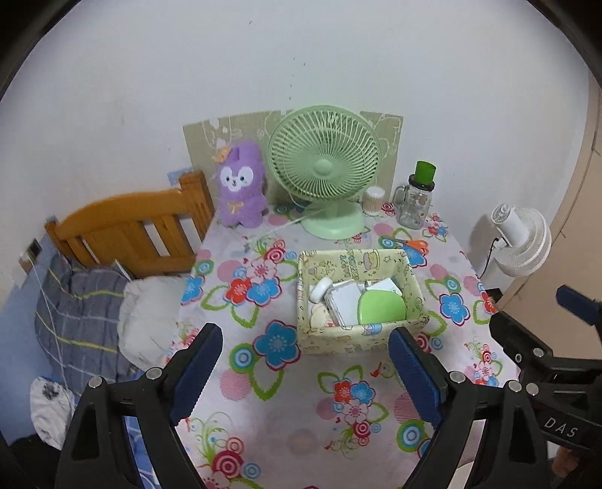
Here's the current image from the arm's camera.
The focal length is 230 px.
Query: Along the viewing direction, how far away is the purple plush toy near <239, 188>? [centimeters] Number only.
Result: 54.9
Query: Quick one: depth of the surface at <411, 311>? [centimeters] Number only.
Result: 35.4
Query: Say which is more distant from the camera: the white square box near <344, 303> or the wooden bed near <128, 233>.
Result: wooden bed
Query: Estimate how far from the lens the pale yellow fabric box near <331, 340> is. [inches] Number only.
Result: 12.5
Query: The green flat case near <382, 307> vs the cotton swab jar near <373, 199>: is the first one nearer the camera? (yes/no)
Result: yes
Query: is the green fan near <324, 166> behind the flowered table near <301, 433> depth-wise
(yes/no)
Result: yes
